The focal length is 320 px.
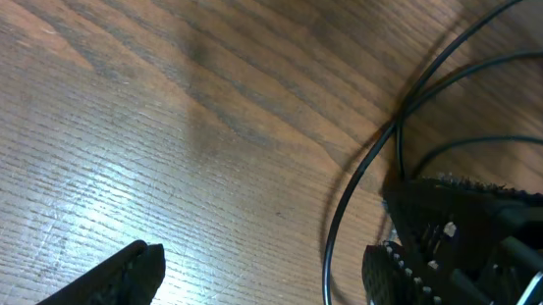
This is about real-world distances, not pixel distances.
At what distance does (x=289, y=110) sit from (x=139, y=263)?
120 mm

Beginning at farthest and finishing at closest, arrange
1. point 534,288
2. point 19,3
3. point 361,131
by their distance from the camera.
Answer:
point 361,131 → point 19,3 → point 534,288

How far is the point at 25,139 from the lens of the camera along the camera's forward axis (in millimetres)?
155

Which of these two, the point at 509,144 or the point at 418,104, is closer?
the point at 418,104

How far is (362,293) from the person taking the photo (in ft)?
0.71

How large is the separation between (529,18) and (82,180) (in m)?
0.29

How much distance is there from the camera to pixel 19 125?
0.503ft

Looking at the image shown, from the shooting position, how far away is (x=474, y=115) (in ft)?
0.69

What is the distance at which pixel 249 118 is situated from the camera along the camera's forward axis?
0.18 m

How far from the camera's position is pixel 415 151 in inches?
8.12

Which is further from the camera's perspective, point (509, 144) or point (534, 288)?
point (509, 144)

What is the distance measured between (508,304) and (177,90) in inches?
6.43

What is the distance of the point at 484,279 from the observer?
117mm

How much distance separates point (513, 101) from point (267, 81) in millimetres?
171

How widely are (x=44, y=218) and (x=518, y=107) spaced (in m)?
0.30

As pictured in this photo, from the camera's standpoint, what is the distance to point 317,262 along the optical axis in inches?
8.08

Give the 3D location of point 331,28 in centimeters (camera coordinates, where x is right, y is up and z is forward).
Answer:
(3.4, 7.0, 18.0)

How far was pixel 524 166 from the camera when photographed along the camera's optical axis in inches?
9.02

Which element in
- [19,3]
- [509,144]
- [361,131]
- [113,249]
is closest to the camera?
[19,3]

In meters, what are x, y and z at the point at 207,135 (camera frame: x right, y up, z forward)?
(-0.035, 0.009, 0.175)

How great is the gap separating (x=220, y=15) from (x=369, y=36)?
0.284ft

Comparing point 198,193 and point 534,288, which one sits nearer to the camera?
point 534,288

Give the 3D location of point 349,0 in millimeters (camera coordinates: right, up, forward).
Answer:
(44, 86, 179)
